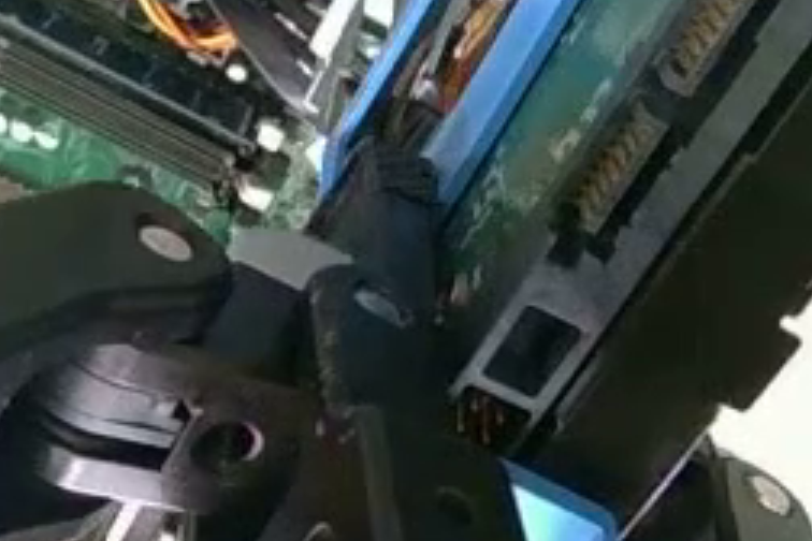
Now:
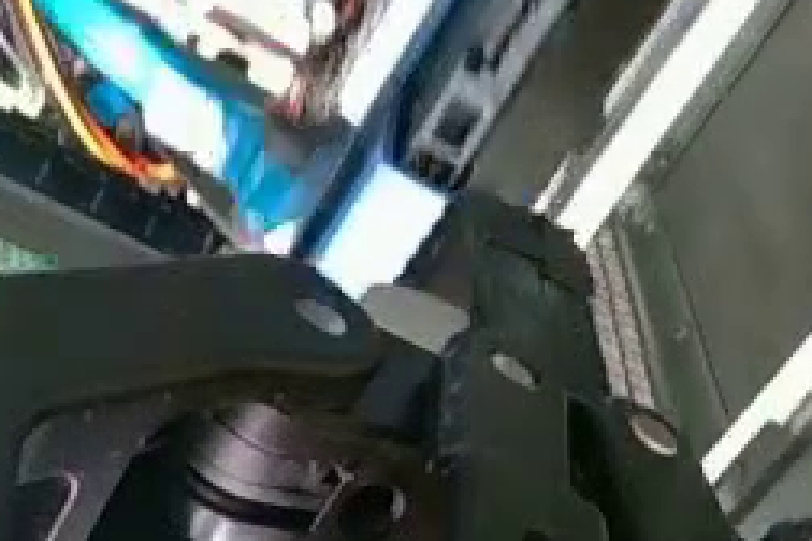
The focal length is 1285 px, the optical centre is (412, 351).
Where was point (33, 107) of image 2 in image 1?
out of view
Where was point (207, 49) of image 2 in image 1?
out of view
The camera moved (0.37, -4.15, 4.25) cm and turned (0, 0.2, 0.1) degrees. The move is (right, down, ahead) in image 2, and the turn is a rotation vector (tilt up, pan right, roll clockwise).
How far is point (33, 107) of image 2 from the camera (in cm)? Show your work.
Same point in image 1: out of view, so can't triangulate
Depth ≈ 31.5 cm
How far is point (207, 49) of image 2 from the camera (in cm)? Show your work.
Same point in image 1: out of view, so can't triangulate
Depth ≈ 34.0 cm
